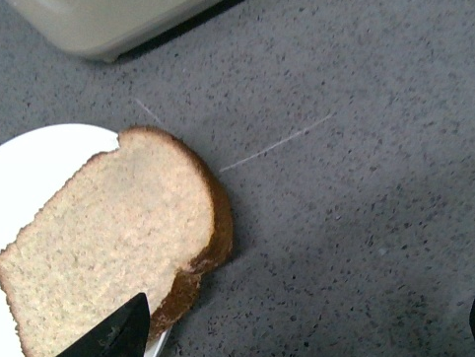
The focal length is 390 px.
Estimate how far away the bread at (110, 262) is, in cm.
19.4
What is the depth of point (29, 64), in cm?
28.8
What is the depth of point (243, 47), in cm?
24.0
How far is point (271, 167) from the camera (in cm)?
21.1
